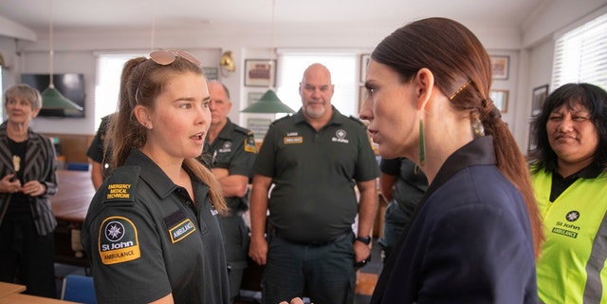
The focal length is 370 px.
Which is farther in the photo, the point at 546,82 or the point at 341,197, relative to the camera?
the point at 546,82

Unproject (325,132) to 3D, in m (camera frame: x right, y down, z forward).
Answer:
(0.13, -0.12, 2.20)

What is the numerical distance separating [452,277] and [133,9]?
22.9 feet

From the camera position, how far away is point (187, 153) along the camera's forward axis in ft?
3.72

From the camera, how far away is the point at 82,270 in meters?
3.85

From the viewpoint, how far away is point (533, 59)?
5.83 metres

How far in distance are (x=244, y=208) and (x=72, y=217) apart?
4.65 ft

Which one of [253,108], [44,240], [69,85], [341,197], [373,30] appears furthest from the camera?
[69,85]

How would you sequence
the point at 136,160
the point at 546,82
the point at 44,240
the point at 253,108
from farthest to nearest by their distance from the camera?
1. the point at 546,82
2. the point at 253,108
3. the point at 44,240
4. the point at 136,160

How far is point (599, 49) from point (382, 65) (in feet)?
13.8

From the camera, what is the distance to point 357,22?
21.2ft

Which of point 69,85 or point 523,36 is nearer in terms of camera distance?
point 523,36

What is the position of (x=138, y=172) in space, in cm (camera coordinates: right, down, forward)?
(-46, 6, 102)

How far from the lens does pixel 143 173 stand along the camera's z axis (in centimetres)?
104

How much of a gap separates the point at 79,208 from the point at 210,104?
1700mm

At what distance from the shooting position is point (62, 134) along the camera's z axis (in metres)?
7.93

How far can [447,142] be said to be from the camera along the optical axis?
29.2 inches

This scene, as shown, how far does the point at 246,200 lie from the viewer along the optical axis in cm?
254

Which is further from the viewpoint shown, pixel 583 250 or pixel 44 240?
pixel 44 240

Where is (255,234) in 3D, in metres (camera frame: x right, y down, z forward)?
(-0.29, 0.50, 2.22)

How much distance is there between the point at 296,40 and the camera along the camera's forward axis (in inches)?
268

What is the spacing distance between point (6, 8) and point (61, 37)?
4.61ft

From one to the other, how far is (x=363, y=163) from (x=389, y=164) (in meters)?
0.23
